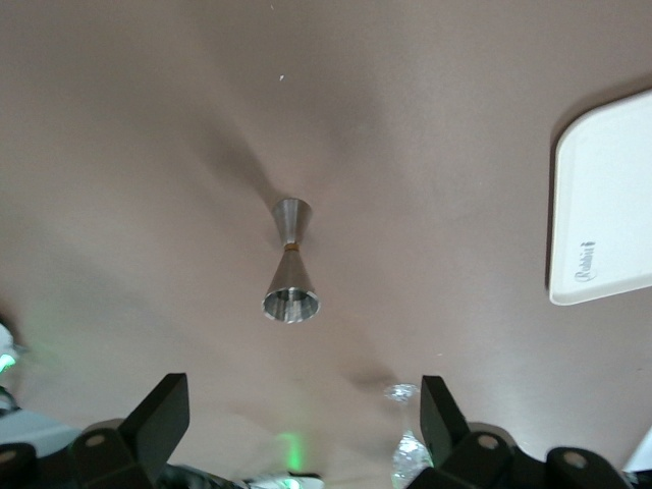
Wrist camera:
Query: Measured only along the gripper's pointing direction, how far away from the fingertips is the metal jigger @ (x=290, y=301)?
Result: 6.5 inches
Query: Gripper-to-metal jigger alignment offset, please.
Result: Left 0.9 inches, up 0.2 inches
